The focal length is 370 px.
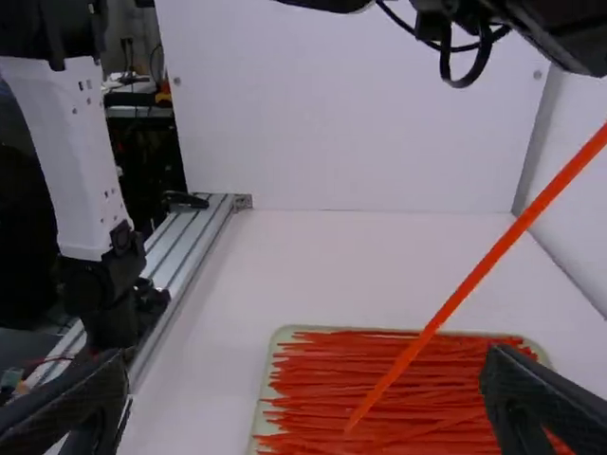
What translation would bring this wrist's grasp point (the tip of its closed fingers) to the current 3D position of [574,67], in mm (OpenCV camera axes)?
(134, -117, 89)

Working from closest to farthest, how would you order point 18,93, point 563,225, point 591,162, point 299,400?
1. point 18,93
2. point 299,400
3. point 591,162
4. point 563,225

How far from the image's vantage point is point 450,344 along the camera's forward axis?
0.510m

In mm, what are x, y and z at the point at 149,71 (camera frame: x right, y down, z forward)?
(-752, -776, 1787)

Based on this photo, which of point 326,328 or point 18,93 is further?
point 326,328

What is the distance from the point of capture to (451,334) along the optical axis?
0.532 m

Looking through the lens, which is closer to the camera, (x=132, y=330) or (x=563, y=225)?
(x=132, y=330)

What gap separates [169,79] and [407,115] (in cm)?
51.0

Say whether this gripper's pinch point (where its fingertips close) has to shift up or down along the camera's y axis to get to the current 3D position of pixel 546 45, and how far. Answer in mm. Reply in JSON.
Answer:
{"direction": "up", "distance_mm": 125}

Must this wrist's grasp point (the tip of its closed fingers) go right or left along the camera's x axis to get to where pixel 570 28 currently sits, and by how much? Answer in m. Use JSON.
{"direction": "right", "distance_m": 0.113}

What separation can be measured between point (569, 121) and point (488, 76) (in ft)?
0.572

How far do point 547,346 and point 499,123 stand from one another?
1.547 ft

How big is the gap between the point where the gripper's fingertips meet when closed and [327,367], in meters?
0.420

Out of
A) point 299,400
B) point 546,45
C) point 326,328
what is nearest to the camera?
point 546,45

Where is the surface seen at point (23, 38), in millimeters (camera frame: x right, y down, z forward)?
(-208, -143, 273)

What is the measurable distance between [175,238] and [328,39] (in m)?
0.491

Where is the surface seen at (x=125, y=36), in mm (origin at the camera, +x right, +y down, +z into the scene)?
(-783, -855, 1610)

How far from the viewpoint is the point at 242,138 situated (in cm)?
83.3

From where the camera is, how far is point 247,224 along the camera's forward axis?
84.2 centimetres

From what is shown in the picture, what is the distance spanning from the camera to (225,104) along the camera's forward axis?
799 mm

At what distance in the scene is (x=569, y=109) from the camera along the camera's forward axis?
706 mm

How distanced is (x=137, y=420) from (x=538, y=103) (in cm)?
89.0

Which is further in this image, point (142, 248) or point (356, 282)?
point (356, 282)

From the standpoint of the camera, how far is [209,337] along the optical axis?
54.4 centimetres

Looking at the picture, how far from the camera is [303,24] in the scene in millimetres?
712

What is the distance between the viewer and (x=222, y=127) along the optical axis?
0.824 m

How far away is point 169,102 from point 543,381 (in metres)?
1.773
